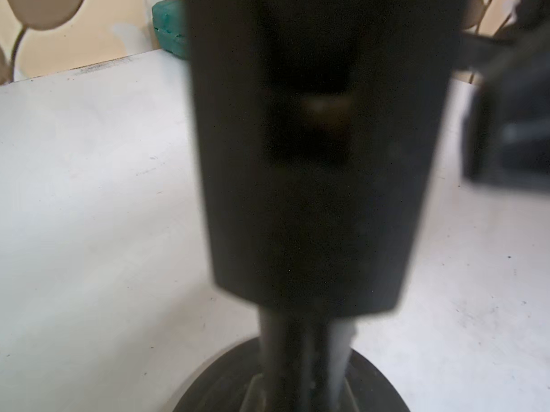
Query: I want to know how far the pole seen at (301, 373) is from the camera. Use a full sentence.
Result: The camera is separated from the pole seen at (301, 373) by 49 millimetres.
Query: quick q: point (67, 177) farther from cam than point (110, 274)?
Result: Yep
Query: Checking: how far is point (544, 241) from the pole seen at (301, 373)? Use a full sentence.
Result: The straight-line distance between point (544, 241) and the pole seen at (301, 373) is 265 millimetres.
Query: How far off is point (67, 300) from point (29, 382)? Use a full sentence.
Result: Point (67, 300) lies at a distance from point (29, 382) of about 41 millimetres.
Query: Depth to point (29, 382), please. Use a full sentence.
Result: Measured from the camera, point (29, 382) is 148 millimetres away.
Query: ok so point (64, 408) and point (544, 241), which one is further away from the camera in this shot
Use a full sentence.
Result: Seen from the camera, of point (64, 408) and point (544, 241) the further one is point (544, 241).
